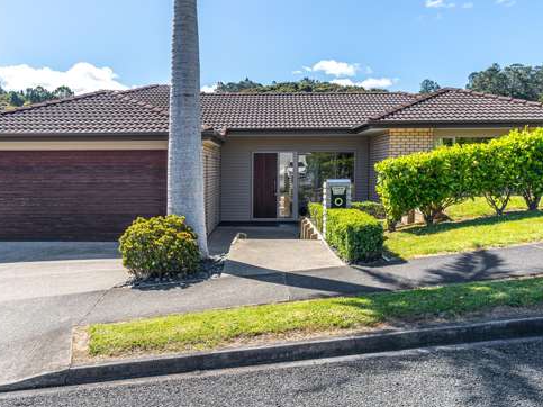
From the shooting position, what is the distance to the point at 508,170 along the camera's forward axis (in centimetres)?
1016

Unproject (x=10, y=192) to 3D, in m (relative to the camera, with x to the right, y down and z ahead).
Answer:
(-6.77, -0.28, 12.30)

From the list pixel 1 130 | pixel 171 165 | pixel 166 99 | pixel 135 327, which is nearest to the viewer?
pixel 135 327

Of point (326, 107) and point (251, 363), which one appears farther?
point (326, 107)

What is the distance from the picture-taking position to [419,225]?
440 inches

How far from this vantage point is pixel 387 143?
1409 centimetres

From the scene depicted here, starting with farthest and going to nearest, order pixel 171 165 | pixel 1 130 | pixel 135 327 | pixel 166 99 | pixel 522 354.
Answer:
pixel 166 99, pixel 1 130, pixel 171 165, pixel 135 327, pixel 522 354

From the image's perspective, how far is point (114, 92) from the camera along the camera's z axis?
594 inches

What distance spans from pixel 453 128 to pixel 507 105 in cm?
249

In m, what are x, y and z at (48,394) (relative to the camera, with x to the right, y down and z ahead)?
(-2.02, 1.73, 4.29)

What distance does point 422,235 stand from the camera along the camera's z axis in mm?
9831

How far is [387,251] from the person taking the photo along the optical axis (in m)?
8.85

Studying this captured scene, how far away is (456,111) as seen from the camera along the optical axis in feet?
45.9

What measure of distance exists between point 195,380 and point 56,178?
9558mm

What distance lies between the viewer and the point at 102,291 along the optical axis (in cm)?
739

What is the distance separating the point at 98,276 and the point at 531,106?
533 inches

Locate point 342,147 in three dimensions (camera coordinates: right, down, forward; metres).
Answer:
(2.50, -1.96, 16.62)

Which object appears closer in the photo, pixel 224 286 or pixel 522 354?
pixel 522 354

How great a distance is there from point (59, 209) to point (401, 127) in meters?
9.63

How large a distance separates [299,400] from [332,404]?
27cm

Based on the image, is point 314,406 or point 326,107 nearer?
point 314,406

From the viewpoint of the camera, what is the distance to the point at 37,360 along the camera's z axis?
485 cm

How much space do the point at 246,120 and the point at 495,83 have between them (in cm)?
6128
